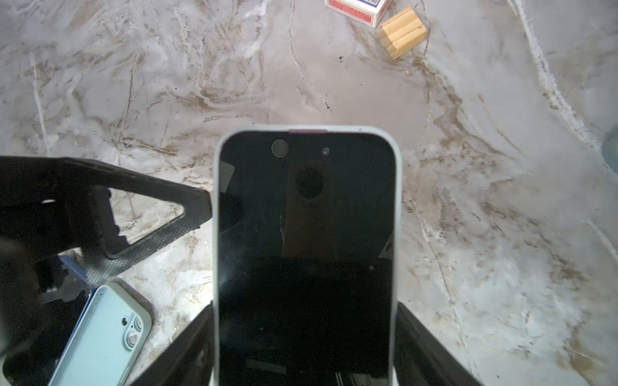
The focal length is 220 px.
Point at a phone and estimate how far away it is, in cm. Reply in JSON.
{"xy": [307, 189], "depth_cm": 8.6}
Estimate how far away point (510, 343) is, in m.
0.170
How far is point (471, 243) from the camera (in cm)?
18.2
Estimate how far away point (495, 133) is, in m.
0.187
